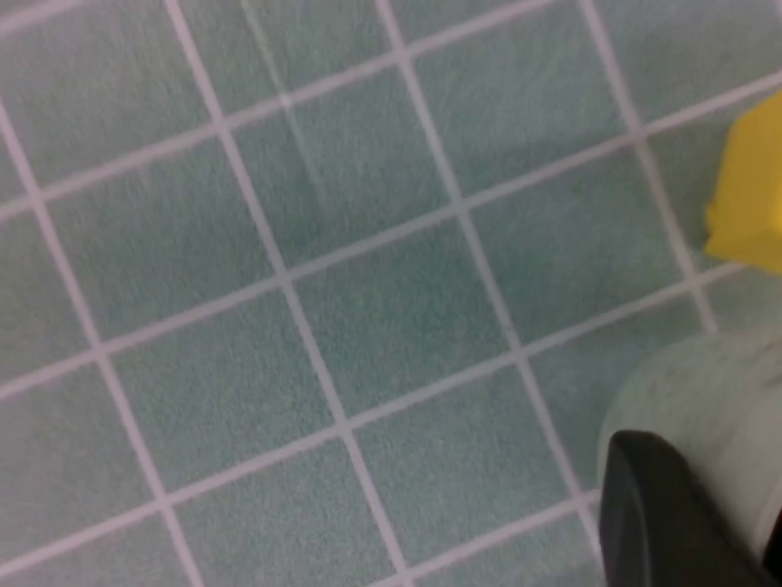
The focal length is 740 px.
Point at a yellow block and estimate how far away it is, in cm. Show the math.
Position in the image: (752, 202)
Edges: (743, 115), (743, 263)
Apparent span = 263 − 115 = 148 px
Actual span ≈ 3.9 cm
Depth = focal length × actual span ÷ apparent span = 740 × 3.9 ÷ 148 = 19.5 cm
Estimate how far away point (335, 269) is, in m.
0.20
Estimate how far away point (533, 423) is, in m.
0.20
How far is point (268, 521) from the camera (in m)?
0.20
